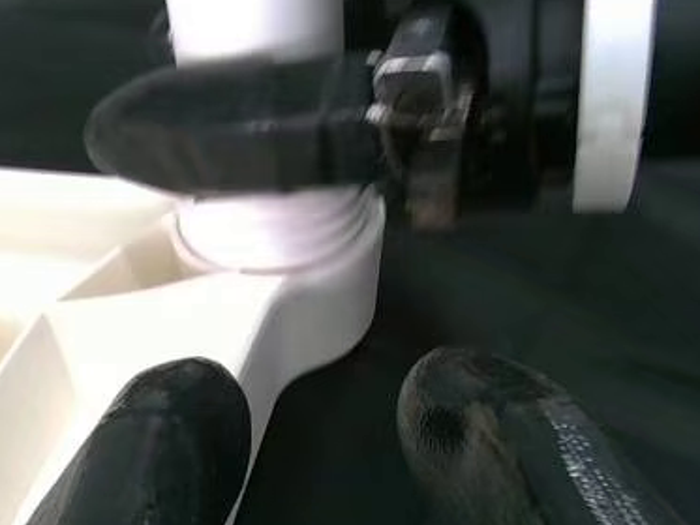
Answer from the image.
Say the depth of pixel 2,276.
18.8 centimeters
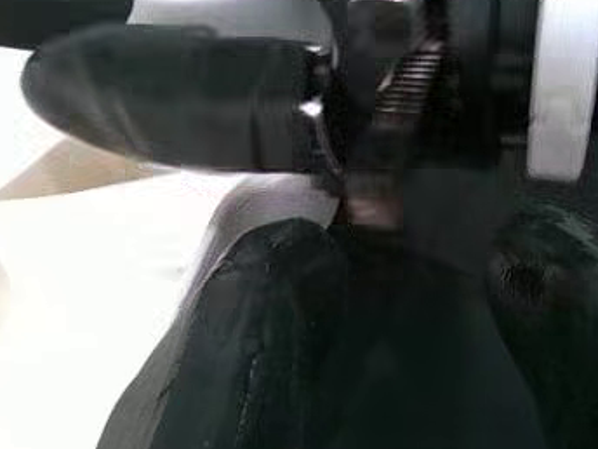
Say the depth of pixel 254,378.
6.5 centimeters
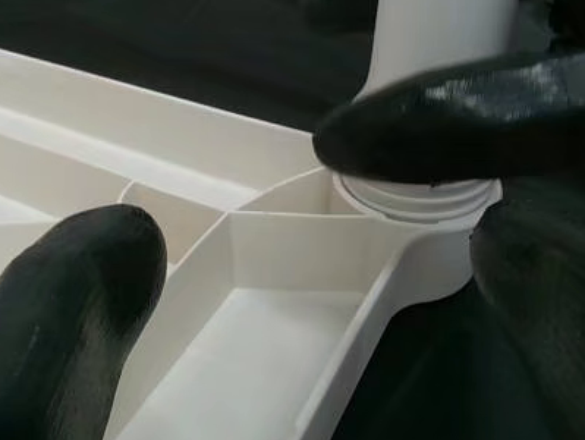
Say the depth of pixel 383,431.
16.8 centimeters
